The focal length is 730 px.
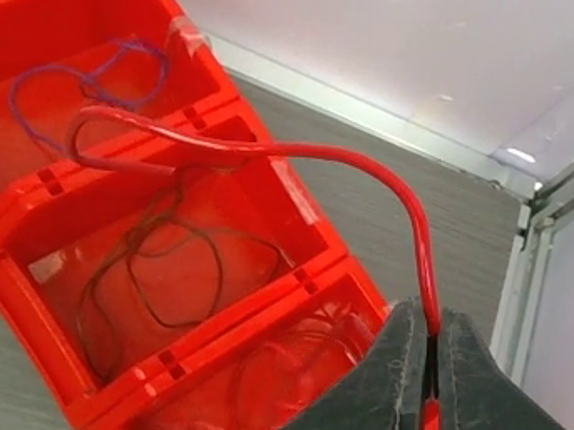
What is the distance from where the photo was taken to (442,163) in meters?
0.589

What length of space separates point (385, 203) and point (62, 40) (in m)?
0.247

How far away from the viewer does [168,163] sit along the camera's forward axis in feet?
1.555

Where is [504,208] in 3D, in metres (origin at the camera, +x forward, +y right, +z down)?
(0.583, 0.180, -0.006)

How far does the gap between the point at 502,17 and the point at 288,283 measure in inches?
8.67

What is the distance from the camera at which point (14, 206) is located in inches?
17.00

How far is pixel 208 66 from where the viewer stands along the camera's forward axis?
1.574 feet

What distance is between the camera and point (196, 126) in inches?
18.32

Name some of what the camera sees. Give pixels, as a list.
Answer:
- thin red wire (285,153)

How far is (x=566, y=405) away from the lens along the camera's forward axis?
481 mm

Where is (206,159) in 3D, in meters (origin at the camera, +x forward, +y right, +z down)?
(0.497, -0.050, -0.036)

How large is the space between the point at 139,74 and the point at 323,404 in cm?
47.7

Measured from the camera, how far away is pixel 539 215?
23.48 inches

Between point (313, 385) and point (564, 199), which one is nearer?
point (313, 385)

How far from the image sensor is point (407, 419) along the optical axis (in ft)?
0.281

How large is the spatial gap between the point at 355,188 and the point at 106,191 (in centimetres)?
18.5

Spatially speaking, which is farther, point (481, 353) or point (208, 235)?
point (208, 235)

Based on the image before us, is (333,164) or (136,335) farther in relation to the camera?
(333,164)
